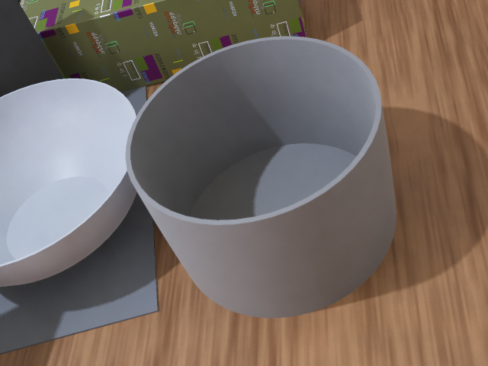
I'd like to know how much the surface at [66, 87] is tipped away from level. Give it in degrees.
85

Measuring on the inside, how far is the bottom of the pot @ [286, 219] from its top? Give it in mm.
96

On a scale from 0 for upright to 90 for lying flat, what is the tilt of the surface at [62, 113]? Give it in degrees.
29

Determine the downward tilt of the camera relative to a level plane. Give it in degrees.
46

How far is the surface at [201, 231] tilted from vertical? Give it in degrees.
0

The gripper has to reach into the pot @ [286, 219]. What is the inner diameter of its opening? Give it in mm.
148

